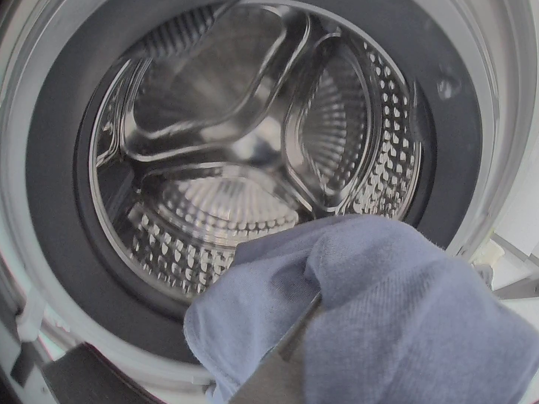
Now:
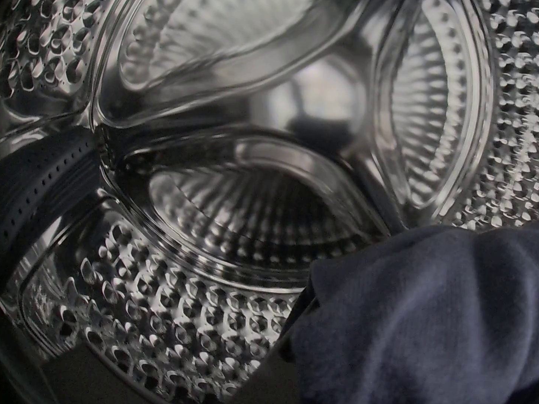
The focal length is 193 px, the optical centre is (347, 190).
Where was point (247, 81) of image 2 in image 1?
[218, 137]
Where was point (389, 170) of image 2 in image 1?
[305, 176]
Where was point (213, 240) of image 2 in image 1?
[201, 220]
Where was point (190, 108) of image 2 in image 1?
[188, 150]
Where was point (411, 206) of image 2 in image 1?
[325, 194]
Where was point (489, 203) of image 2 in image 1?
[372, 190]
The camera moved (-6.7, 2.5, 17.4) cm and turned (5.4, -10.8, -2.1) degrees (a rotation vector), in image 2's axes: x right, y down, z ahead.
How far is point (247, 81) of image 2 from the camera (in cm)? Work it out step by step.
Same point in image 1: (218, 137)
Lens distortion: too large to triangulate
Depth by eye ~ 13.4 cm
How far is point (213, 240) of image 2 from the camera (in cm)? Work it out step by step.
Same point in image 1: (201, 220)
Lens distortion: too large to triangulate
Depth by eye ~ 21.1 cm
